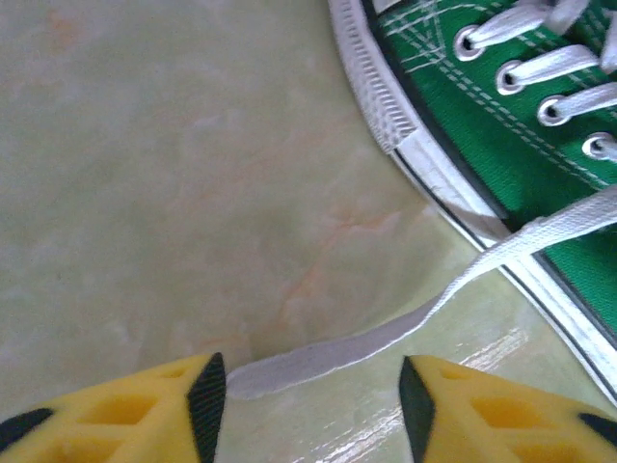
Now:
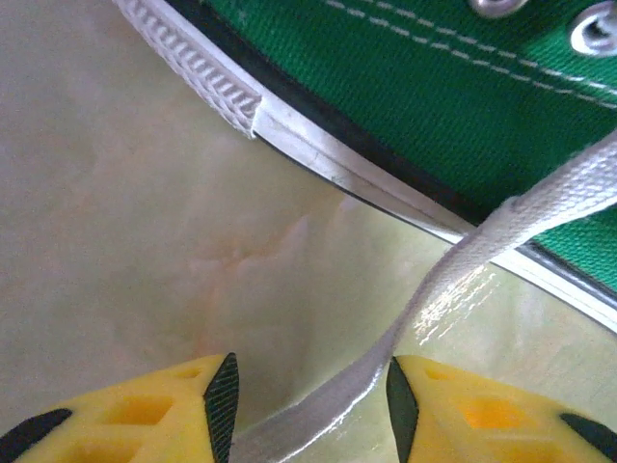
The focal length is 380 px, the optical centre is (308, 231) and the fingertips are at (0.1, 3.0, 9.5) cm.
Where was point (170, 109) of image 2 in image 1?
[342, 122]
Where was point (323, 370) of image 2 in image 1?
[383, 315]
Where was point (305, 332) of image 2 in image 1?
[379, 285]
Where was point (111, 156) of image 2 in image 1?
[298, 136]
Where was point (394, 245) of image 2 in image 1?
[448, 245]
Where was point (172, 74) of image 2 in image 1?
[353, 104]
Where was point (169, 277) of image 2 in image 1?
[306, 220]
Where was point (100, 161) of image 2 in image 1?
[291, 137]
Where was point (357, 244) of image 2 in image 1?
[426, 238]
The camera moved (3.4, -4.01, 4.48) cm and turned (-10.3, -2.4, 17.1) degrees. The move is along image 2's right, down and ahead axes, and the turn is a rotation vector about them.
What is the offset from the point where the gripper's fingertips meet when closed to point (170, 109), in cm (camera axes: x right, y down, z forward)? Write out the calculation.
In image 1: (342, 122)
Lens distortion: small
Without the rotation = (342, 122) rotated by (10.3, 2.4, -17.1) degrees = (314, 35)
Disparity in x = 314 − 170 = 144 px
Pixels from centre = 314 − 308 = 6 px
Depth = (focal length × move right − pixels from centre × move ahead) ÷ disparity = (380 × 3.4 − 6 × 4.48) ÷ 144 = (1292 − 26.88) ÷ 144 = 1265.12 ÷ 144 = 8.8 cm
Right of the camera = (x − centre x) × depth ÷ focal length = (170 − 308) × 8.8 ÷ 380 = -3.2 cm
Down from the camera = (y − centre y) × depth ÷ focal length = (109 − 231) × 8.8 ÷ 380 = -2.8 cm
From the fingertips = (right, down, depth) − fingertips = (-3.2, -2.8, 8.8) − (0.1, 3.0, 9.5) = (-3.3, -5.8, -0.7) cm
Between the fingers? no
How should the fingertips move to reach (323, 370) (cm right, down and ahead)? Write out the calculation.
In image 1: (383, 315)
Lens distortion: small
Without the rotation = (383, 315) rotated by (10.3, 2.4, -17.1) degrees = (409, 219)
Disparity in y = 219 − 370 = -151 px
Pixels from centre = 219 − 231 = -12 px
Depth = (focal length × move down − pixels from centre × move ahead) ÷ disparity = (380 × (-4.01) − (-12) × 4.48) ÷ (-151) = (-1523.8 − (-53.76)) ÷ (-151) = -1470.04 ÷ (-151) = 9.7 cm
Right of the camera = (x − centre x) × depth ÷ focal length = (323 − 308) × 9.7 ÷ 380 = 0.4 cm
Down from the camera = (y − centre y) × depth ÷ focal length = (370 − 231) × 9.7 ÷ 380 = 3.5 cm
From the fingertips = (right, down, depth) − fingertips = (0.4, 3.5, 9.7) − (0.1, 3.0, 9.5) = (0.3, 0.5, 0.2) cm
Between the fingers? yes
